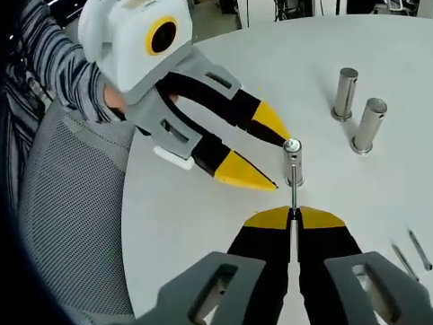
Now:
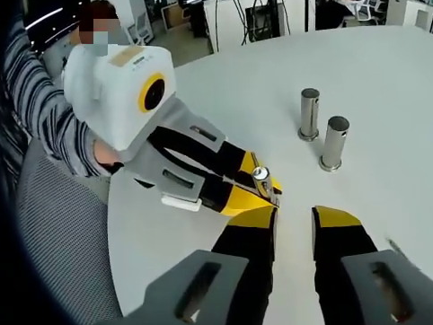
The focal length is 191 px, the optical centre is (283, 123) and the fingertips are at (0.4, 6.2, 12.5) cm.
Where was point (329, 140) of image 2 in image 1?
[365, 121]
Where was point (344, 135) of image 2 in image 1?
[381, 117]
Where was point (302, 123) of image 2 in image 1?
[336, 102]
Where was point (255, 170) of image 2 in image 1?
[287, 141]
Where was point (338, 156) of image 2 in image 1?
[370, 140]
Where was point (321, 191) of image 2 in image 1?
[350, 174]
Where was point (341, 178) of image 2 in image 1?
[372, 162]
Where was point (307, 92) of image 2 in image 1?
[346, 71]
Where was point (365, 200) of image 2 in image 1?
[391, 188]
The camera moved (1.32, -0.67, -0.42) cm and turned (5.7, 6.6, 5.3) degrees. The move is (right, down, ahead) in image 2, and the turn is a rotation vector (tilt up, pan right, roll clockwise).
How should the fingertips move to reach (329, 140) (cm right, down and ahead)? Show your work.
In image 1: (365, 121)
Lens distortion: too large to triangulate
Depth ≈ 17.4 cm
Right of the camera = (x − centre x) × depth / focal length = (329 − 283) × 17.4 / 191 = 4.2 cm
Down from the camera = (y − centre y) × depth / focal length = (140 − 123) × 17.4 / 191 = 1.5 cm
Offset = (right, down, depth) − fingertips = (4.2, 1.5, 17.4) − (0.4, 6.2, 12.5) = (3.8, -4.7, 4.9) cm
Between the fingers? no
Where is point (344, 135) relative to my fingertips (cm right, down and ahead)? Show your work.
In image 1: (381, 117)
Lens distortion: too large to triangulate
Depth ≈ 16.4 cm
Right of the camera ≈ 5.4 cm
Down from the camera ≈ 1.0 cm
Offset = (right, down, depth) − fingertips = (5.4, 1.0, 16.4) − (0.4, 6.2, 12.5) = (5.0, -5.2, 3.9) cm
Between the fingers? no
